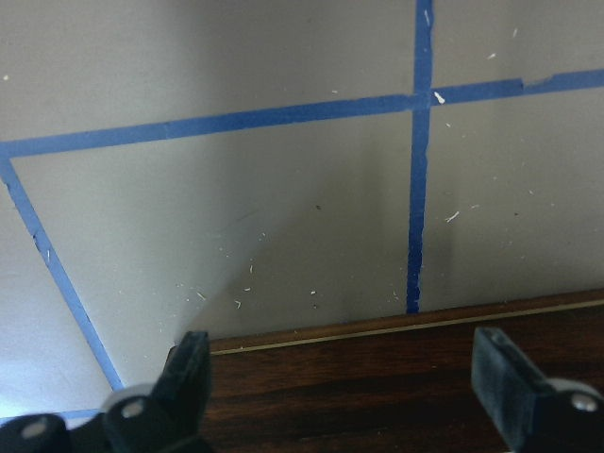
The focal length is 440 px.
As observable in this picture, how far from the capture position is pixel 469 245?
293 mm

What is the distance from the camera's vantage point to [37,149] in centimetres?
24.6

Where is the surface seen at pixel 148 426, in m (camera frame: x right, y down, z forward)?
(-0.033, 0.041, 0.091)

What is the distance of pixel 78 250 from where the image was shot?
11.12 inches

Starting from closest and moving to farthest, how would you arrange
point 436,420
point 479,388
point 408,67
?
point 479,388
point 408,67
point 436,420

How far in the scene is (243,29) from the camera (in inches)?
8.56

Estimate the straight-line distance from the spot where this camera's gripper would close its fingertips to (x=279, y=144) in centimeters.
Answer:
12.7

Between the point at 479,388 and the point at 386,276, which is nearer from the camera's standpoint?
the point at 479,388

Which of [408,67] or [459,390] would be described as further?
[459,390]

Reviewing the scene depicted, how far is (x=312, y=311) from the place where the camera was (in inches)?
12.57

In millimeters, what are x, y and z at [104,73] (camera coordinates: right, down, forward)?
(-105, -78, 225)

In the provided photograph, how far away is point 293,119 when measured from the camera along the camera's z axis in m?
0.24

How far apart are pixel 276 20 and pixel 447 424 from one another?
23.5 centimetres

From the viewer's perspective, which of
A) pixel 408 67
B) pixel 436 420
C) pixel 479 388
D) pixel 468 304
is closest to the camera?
pixel 479 388

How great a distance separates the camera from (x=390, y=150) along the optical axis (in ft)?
0.83

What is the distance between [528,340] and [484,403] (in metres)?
0.18

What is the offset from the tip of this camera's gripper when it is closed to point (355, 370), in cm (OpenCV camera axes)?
(1.8, 5.6, 12.9)

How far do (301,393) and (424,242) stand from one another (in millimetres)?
125

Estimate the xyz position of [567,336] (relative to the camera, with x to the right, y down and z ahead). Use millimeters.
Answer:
(169, 73, 288)

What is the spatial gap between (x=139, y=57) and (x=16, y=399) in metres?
0.31

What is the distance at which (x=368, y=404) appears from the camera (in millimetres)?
266

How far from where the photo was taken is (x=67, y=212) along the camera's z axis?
0.27m

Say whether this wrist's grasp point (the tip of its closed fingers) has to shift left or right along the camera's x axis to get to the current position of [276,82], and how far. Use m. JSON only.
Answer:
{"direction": "left", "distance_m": 0.029}

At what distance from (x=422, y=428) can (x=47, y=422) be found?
8.20 inches

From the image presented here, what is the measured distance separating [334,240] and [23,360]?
0.844 feet

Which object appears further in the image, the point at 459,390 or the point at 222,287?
the point at 222,287

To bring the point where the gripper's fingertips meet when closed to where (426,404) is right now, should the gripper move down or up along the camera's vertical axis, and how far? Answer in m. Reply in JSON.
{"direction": "down", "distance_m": 0.068}
